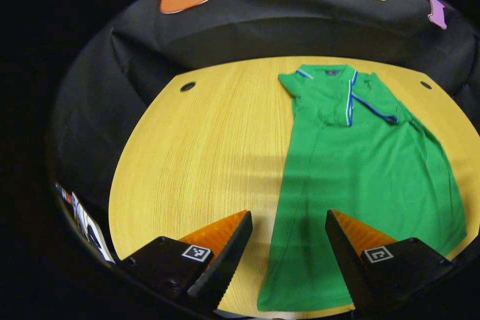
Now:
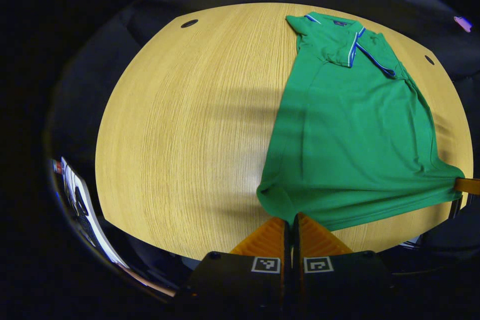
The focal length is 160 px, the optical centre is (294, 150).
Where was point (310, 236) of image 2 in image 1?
on the gripper
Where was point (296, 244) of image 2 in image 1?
on the gripper
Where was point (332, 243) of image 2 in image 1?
on the gripper
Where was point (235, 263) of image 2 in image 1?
on the gripper
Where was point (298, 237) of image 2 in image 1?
on the gripper
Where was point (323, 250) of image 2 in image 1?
on the gripper
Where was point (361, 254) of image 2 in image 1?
on the gripper
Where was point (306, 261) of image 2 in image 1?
on the gripper
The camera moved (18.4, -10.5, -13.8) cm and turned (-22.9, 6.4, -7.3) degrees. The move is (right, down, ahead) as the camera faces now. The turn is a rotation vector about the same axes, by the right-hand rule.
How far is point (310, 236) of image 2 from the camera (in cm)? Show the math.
Match in image 1: it moves with the camera, so can't triangulate
Depth ≈ 9.9 cm
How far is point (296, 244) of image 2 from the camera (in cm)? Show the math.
Match in image 1: it moves with the camera, so can't triangulate
Depth ≈ 9.1 cm
